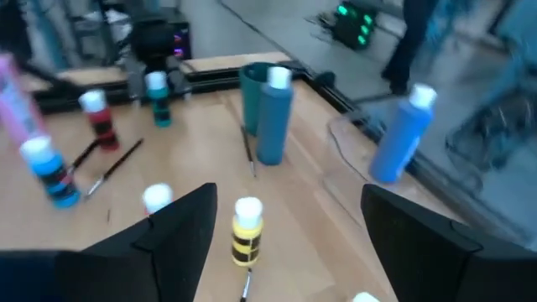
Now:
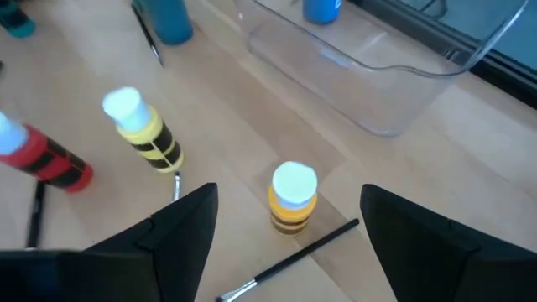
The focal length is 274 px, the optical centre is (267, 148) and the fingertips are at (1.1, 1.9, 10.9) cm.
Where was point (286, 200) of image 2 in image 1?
out of view
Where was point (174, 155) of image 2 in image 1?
[254, 254]
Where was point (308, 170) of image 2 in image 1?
[376, 300]
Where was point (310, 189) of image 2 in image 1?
out of view
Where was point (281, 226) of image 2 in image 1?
out of view
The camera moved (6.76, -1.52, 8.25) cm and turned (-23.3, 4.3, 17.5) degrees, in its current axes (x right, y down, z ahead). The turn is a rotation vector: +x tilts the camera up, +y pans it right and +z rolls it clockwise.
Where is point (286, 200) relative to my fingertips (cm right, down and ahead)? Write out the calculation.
Match in image 1: out of view, so can't triangulate
Depth by eye ≈ 15.9 cm
Right of the camera = (x - centre x) * depth / focal length = (286 - 267) * 15.9 / 274 = 1.1 cm
Down from the camera = (y - centre y) * depth / focal length = (200 - 148) * 15.9 / 274 = 3.0 cm
From the fingertips = (right, down, depth) - fingertips = (1.1, 3.0, 15.9) - (1.1, 1.9, 10.9) = (0.0, 1.1, 5.0) cm
Is that point where the fingertips would close? no
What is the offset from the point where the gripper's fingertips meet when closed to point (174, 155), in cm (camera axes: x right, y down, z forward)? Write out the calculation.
Match in image 1: (254, 254)
Lens distortion: small
Without the rotation = (254, 254) rotated by (23.3, -4.3, -17.5) degrees = (249, 142)
Parallax in x = 249 - 174 = 75 px
Pixels from centre = 249 - 267 = -18 px
Depth = (focal length * move right - pixels from centre * move ahead) / parallax = (274 * 6.76 - (-18) * 8.25) / 75 = (1852.24 - (-148.5)) / 75 = 2000.74 / 75 = 26.7 cm
Right of the camera = (x - centre x) * depth / focal length = (174 - 267) * 26.7 / 274 = -9.1 cm
Down from the camera = (y - centre y) * depth / focal length = (155 - 148) * 26.7 / 274 = 0.7 cm
From the fingertips = (right, down, depth) - fingertips = (-9.1, 0.7, 26.7) - (1.1, 1.9, 10.9) = (-10.2, -1.2, 15.8) cm
Is that point where the fingertips would close? no
